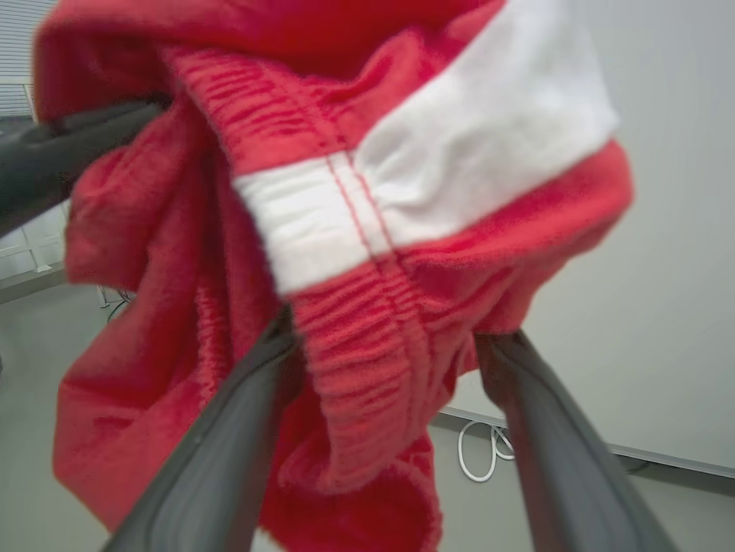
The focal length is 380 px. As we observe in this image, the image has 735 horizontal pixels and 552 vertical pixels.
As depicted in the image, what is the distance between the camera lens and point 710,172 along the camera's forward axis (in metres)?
0.431

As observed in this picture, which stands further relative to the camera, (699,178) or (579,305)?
(579,305)

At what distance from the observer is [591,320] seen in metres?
0.573

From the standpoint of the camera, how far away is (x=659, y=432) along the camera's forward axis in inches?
22.72

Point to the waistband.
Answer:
(370, 100)

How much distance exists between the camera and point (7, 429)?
41.58 inches

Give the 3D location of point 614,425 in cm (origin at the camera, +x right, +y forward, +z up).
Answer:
(42.9, 61.4, -26.2)

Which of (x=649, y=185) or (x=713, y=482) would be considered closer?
(x=649, y=185)

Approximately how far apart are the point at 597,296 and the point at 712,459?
0.337 meters

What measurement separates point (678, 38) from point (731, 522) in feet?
2.405

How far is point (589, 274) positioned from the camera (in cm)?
55.0

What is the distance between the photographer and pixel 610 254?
20.62 inches

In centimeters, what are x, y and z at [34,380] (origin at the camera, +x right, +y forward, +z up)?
(-111.0, 129.3, -34.9)

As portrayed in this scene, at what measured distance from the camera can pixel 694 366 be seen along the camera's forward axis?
0.518m

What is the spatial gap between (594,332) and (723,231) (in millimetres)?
225

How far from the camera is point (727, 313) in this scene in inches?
18.63

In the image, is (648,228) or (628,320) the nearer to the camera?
(648,228)

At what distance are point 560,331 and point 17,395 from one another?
5.153 feet
